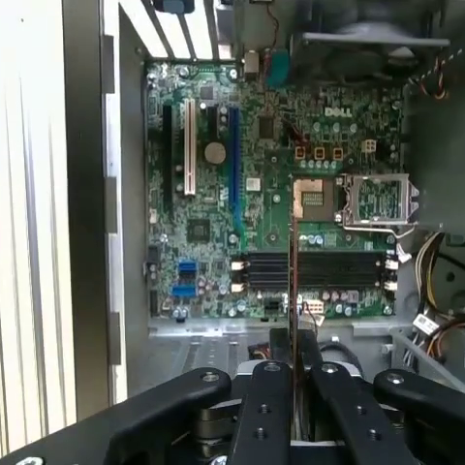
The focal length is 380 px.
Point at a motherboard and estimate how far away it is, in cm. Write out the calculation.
Pixel: (248, 155)
Edge pixels: (275, 319), (277, 88)
Size in the image = sqrt((277 - 275)^2 + (319 - 88)^2) = 231 px
Real size: about 22.4 cm
Distance from the camera = focal length * real size / size in the image = 380 * 22.4 / 231 = 36.8 cm
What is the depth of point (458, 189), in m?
0.291
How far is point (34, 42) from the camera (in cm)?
35.4
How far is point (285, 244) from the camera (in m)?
0.375
